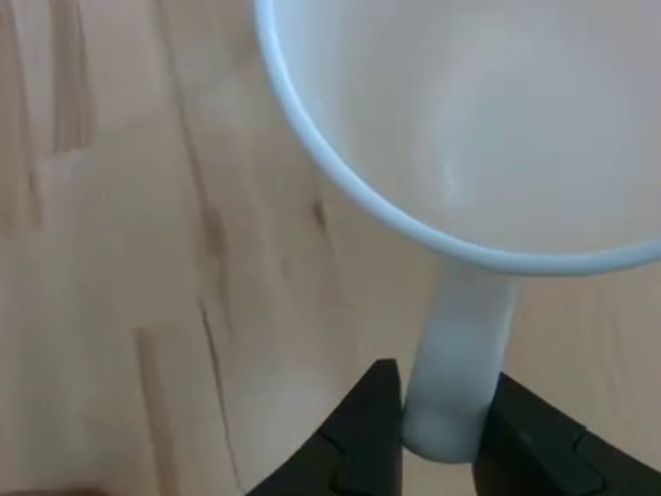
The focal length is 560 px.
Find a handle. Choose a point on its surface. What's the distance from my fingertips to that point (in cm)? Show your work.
Where the fingertips would meet: at (447, 386), depth ≈ 10.9 cm
Handle: at (466, 335), depth ≈ 8.9 cm
Forward = object depth - fingertip depth = 8.9 - 10.9 = -2.0 cm
Right of the fingertips ≈ 0.1 cm
Down from the fingertips ≈ -1.2 cm
Distance = √(forward² + right² + down²) = √((-2.0)² + 0.1² + (-1.2)²) = 2.3 cm
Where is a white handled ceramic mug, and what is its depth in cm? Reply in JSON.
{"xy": [563, 128], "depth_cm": 12.5}
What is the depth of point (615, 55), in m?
0.121
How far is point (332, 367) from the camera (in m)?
0.331
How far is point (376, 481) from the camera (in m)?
0.062
